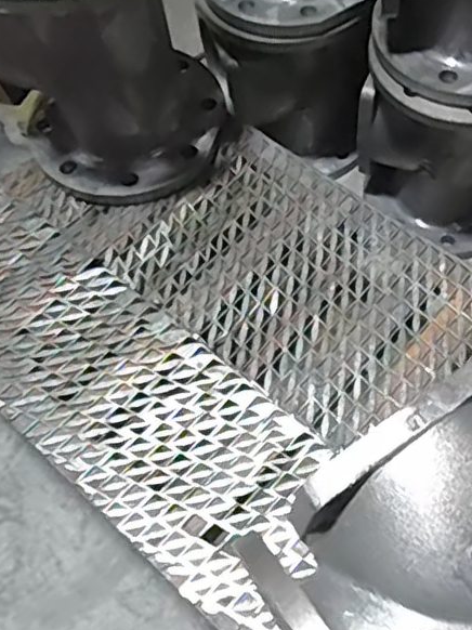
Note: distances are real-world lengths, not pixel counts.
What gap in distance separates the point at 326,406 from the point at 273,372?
0.193 ft

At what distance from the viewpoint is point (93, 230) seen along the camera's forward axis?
0.709 meters

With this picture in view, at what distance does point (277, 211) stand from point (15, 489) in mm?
435

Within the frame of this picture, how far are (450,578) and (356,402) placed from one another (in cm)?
26.2

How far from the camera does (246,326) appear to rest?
2.087 feet

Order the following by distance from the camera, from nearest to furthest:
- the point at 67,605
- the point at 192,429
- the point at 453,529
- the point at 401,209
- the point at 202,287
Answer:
the point at 453,529
the point at 192,429
the point at 202,287
the point at 67,605
the point at 401,209

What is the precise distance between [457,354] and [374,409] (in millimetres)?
94

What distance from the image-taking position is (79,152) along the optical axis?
28.89 inches

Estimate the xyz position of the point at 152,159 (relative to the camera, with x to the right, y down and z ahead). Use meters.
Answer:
(-0.087, -0.162, 0.721)

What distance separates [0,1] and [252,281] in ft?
1.006

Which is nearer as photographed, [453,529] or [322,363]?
[453,529]

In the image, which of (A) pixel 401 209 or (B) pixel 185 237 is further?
(A) pixel 401 209

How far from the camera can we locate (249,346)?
0.627m

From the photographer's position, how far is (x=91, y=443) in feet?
1.946

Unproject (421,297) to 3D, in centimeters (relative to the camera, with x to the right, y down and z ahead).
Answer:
(17.8, -1.7, 63.0)

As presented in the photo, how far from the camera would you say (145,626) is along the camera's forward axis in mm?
703

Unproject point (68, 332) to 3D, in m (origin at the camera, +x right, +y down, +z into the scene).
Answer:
(-0.158, 0.018, 0.656)

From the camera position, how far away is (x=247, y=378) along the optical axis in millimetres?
611

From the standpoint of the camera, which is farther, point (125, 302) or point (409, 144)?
point (409, 144)

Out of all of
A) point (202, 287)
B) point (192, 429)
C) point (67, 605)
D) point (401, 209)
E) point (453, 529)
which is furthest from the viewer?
point (401, 209)

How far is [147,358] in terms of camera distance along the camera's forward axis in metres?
0.629

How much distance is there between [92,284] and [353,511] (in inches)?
15.96

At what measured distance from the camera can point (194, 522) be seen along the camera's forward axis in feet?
1.795
